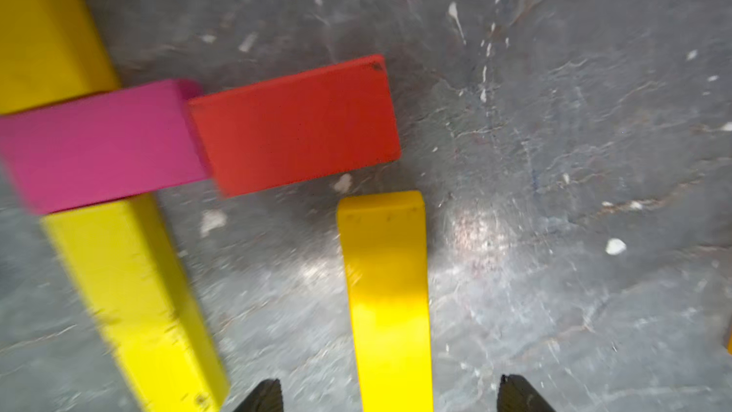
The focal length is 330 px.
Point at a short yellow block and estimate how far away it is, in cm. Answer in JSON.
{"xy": [387, 304], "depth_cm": 12.1}
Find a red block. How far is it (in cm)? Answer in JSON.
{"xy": [297, 125], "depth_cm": 9.9}
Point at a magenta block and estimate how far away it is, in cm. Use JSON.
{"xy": [94, 147], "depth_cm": 9.9}
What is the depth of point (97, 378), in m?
0.145
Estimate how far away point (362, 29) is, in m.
0.105
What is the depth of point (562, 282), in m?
0.139
